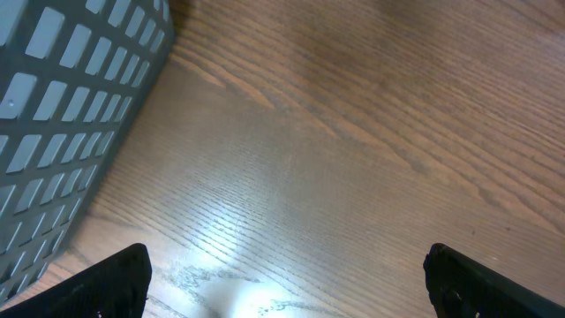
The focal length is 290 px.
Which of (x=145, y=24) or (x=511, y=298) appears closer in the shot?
(x=511, y=298)

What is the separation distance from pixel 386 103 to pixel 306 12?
5.12 inches

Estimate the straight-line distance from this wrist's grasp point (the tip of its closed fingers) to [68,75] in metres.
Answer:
0.176

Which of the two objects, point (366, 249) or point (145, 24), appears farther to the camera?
point (366, 249)

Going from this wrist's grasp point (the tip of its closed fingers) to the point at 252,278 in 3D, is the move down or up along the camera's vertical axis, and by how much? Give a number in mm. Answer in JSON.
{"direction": "down", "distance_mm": 100}

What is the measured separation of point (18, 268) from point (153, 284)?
4.97 inches

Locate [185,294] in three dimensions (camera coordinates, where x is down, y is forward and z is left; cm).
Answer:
(15.4, 32.6, 11.3)

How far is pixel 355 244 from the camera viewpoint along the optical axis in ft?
1.045

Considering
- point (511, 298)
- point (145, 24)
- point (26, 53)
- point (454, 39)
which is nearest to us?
point (511, 298)

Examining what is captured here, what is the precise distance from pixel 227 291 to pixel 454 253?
29.5 cm

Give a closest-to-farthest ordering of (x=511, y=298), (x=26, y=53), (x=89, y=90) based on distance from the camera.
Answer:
(x=511, y=298)
(x=26, y=53)
(x=89, y=90)

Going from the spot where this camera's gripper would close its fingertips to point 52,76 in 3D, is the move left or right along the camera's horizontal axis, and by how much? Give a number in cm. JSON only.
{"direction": "left", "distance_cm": 13.2}

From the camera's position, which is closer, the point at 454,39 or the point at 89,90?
the point at 89,90

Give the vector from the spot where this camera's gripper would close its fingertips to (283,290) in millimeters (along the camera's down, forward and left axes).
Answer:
(113, 228, 0)

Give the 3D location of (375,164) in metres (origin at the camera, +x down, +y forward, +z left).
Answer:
(0.005, 0.314, -0.100)

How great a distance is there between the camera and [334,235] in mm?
319

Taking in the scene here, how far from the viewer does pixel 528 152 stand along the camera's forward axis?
12.16 inches

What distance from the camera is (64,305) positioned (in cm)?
6.4

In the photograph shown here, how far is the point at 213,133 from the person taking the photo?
31.6 centimetres

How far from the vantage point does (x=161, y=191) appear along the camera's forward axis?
12.61 inches

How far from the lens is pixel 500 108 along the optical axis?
307 millimetres

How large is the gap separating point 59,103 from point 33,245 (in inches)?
5.62

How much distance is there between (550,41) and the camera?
302 mm

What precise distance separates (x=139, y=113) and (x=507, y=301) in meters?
0.339

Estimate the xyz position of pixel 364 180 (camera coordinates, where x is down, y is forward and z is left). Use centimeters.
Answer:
(2.3, 31.5, -8.7)

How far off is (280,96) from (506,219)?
283 millimetres

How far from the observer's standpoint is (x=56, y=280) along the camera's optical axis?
0.328 m
